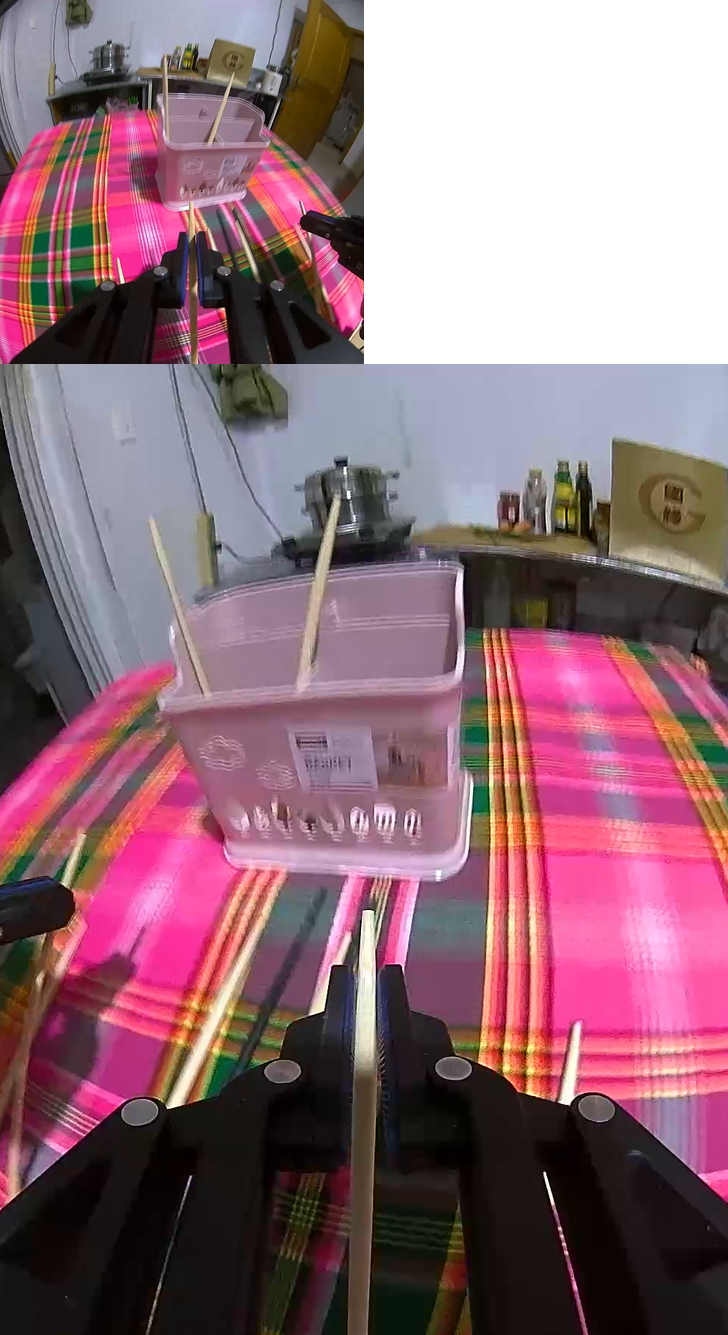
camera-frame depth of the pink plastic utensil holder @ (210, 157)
Roughly 0.204m.

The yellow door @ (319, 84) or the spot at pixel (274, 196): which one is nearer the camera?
It looks like the spot at pixel (274, 196) is nearer.

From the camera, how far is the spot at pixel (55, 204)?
0.232m from the camera.

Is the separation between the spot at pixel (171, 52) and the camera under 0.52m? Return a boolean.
false

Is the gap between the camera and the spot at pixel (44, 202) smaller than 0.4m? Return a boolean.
true

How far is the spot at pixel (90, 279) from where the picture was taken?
That's 0.164m.

